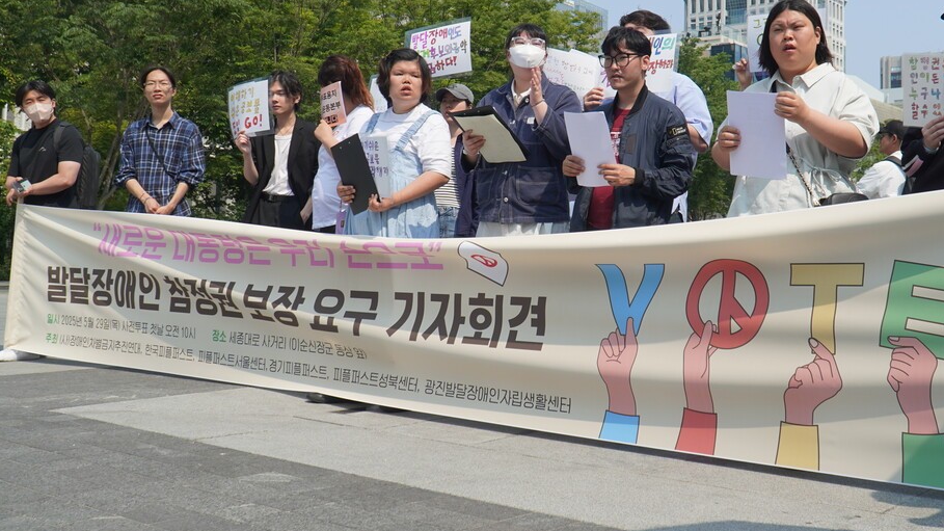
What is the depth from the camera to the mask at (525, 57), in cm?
420.0
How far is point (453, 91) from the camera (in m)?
5.675
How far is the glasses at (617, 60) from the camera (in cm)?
396.0
